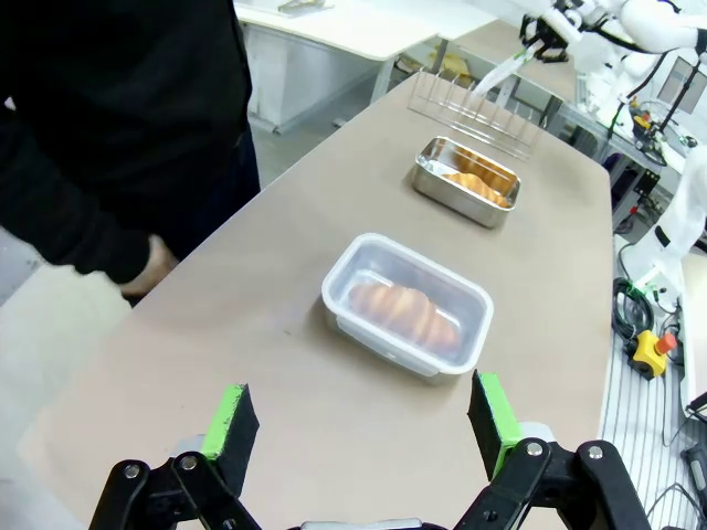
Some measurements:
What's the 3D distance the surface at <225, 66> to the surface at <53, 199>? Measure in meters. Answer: 0.266
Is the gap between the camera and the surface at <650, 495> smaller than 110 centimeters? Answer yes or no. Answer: yes
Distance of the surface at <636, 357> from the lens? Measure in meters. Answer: 0.683
